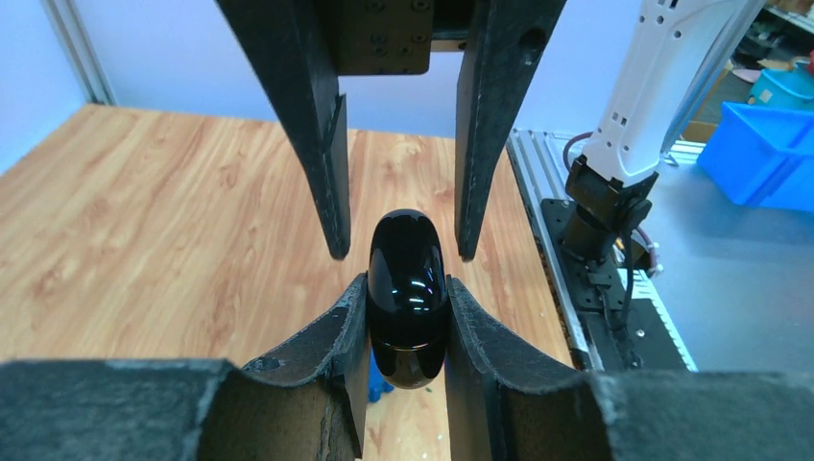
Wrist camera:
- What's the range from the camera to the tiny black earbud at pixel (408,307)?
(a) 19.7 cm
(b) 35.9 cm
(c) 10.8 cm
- (c)
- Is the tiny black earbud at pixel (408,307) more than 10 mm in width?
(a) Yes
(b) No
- (a)
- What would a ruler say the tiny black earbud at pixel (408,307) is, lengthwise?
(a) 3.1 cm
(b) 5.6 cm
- (b)
